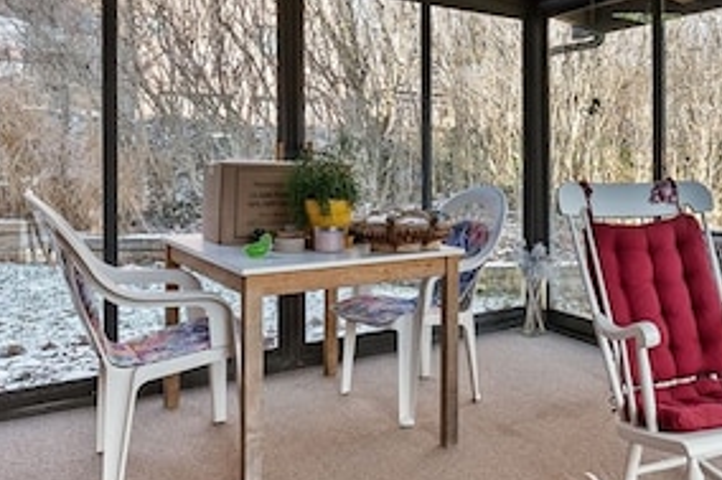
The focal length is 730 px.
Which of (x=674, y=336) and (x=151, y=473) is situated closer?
(x=674, y=336)

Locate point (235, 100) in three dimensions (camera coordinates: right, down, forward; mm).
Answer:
(-633, -765, 4134)

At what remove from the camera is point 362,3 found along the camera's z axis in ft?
14.5

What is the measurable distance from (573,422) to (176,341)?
1.68 meters

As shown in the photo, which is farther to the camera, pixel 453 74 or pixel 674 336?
pixel 453 74

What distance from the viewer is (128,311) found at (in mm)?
4144

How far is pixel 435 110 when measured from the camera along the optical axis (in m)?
4.67

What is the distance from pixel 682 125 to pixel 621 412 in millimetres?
2224

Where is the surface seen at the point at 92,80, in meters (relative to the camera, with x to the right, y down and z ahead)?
(-1.23, -0.79, 3.86)

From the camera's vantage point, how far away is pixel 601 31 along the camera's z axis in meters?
4.36

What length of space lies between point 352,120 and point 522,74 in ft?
4.29

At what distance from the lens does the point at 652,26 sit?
396 cm

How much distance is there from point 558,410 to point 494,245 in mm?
830

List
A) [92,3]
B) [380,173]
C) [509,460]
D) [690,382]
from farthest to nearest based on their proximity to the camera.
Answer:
[380,173], [92,3], [509,460], [690,382]

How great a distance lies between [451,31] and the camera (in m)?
4.66

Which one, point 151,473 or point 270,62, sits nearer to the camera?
point 151,473

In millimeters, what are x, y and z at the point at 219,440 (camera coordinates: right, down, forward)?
(-535, 815, 3381)

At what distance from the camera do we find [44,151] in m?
3.80

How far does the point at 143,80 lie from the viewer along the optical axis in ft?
13.0

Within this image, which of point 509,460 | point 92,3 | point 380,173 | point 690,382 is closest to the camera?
point 690,382

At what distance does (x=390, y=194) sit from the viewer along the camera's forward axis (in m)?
4.58

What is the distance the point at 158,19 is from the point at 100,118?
1.90ft

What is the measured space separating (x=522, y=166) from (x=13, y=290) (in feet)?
9.60
